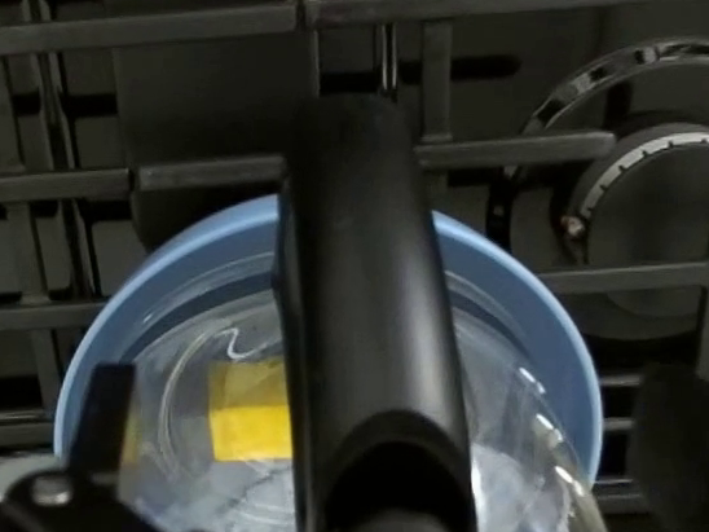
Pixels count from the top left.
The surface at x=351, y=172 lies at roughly 7.7 in from the camera.
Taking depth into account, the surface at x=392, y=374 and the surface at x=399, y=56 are 7.6 in apart.
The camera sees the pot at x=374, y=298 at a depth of 6.9 in.
